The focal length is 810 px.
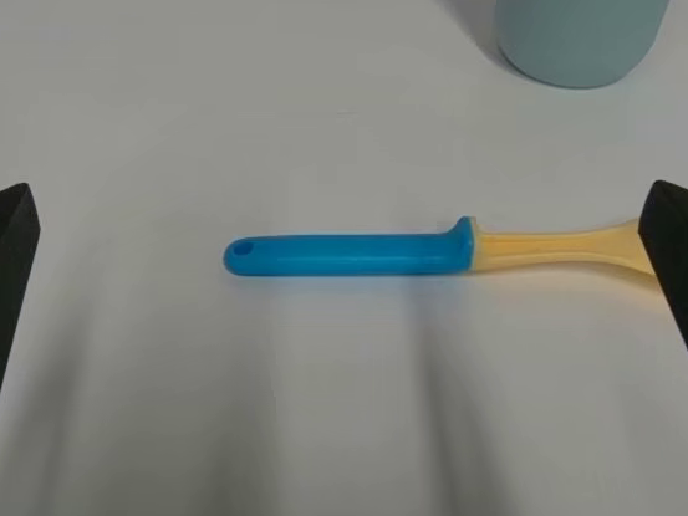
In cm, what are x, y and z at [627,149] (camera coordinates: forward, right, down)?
(30.9, 10.6, -4.1)

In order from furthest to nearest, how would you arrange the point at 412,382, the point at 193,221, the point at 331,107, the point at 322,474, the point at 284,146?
the point at 331,107
the point at 284,146
the point at 193,221
the point at 412,382
the point at 322,474

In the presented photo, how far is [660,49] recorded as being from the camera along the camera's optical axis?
36.8cm

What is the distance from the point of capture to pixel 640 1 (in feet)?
1.02

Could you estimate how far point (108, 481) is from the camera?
0.19 m

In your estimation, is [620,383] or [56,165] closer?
[620,383]

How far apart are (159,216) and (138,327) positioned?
0.164 feet

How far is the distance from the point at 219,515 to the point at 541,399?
9.1cm

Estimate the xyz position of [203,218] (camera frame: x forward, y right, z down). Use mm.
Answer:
(269, -48, -13)

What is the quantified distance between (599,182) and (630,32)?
0.235 ft

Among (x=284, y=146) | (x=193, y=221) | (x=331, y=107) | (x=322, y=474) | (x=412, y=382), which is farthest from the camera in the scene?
(x=331, y=107)

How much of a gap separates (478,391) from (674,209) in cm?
11.4

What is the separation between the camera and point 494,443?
20.9cm

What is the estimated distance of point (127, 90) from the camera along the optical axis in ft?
1.07

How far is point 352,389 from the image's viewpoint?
0.22 metres

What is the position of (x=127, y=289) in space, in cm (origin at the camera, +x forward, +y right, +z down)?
(24.2, -6.7, 1.0)

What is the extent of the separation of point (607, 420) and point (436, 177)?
0.360ft

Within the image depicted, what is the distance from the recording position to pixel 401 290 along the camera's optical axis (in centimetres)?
24.8

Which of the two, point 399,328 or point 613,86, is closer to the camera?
point 399,328

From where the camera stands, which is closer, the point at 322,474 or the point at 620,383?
the point at 322,474

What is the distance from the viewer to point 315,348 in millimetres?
229

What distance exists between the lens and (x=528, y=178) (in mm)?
293

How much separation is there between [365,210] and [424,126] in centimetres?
5.8
